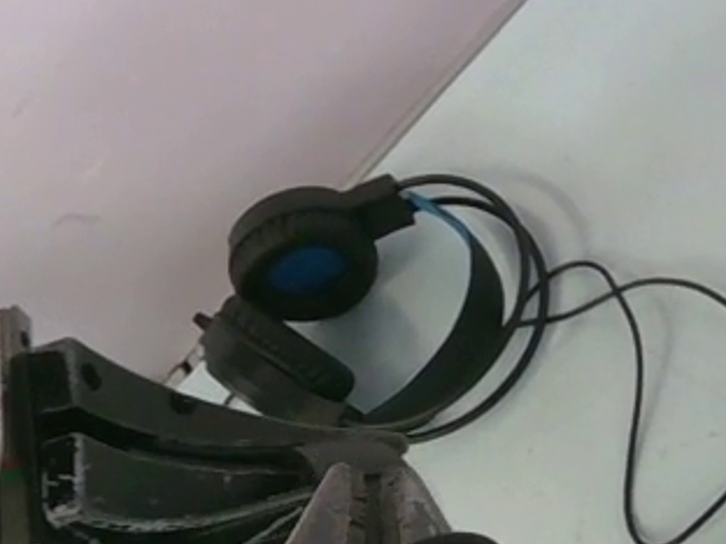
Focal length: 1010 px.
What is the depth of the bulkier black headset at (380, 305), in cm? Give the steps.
Real size ≈ 17.8 cm
Edge pixels: (222, 305), (506, 305)
Size in pixels = 506 - 222 = 284 px
Distance = focal length · real size / size in pixels = 1010 · 17.8 / 284 = 63.3 cm
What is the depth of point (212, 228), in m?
0.82
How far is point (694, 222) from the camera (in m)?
0.57
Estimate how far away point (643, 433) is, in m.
0.54
